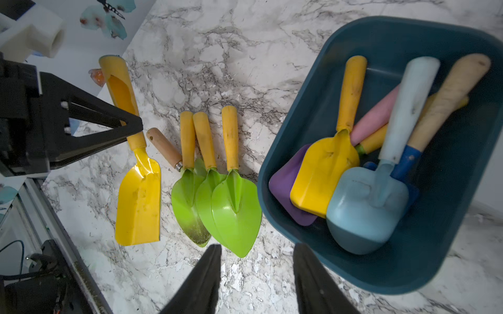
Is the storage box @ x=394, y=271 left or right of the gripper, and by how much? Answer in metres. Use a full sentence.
The side offset from the fingertips to the storage box @ x=394, y=271 works out to 0.125 metres to the right.
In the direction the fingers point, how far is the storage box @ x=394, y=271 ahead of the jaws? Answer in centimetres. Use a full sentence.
The along-axis distance from the fingertips to the storage box @ x=394, y=271 works out to 3.6 centimetres.
